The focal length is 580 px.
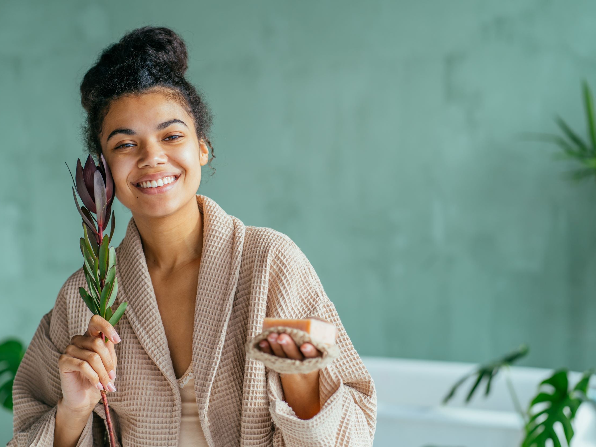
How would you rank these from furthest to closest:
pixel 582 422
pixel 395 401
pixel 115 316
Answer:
pixel 395 401, pixel 582 422, pixel 115 316

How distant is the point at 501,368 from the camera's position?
107 inches

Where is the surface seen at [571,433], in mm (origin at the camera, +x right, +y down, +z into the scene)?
(719, 551, 1523)

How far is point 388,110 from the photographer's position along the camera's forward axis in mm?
3115

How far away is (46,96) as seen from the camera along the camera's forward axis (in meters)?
3.20

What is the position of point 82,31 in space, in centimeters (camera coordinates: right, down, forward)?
(-121, -108, 323)

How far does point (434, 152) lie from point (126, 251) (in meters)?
2.18

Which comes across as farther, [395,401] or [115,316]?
[395,401]

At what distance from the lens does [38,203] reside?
3.23 m

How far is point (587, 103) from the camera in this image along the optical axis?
2.73m

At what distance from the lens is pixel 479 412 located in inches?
88.6

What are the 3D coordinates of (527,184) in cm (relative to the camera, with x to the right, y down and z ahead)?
(120, -20, 302)

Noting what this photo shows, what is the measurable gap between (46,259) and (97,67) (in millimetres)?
2417

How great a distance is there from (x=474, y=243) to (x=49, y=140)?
2418mm

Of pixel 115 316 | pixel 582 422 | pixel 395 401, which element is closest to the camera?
pixel 115 316

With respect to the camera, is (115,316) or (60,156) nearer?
(115,316)

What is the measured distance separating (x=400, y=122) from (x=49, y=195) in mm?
2002

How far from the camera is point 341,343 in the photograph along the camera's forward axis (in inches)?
42.4

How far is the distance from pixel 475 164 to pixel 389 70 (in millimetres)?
682

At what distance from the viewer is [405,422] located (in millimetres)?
2302

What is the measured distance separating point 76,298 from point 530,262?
252 cm

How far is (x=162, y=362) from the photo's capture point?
1106mm
